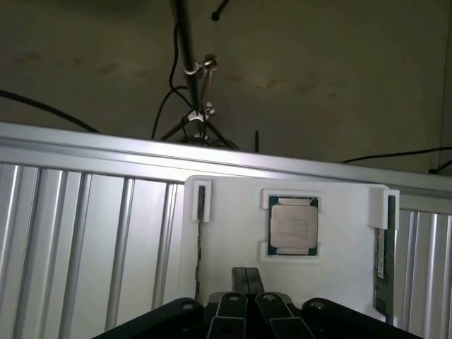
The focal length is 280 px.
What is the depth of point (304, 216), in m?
0.244
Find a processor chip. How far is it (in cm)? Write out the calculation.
Pixel: (294, 215)
Opposite edges: (292, 254), (293, 197)
Apparent span = sqrt((293 - 292)**2 + (254 - 197)**2) = 57 px
Physical span ~ 5.0 cm
Distance from the camera = focal length * physical span / apparent span = 280 * 5.0 / 57 = 24.6 cm
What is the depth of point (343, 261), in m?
0.257
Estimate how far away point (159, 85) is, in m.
1.116
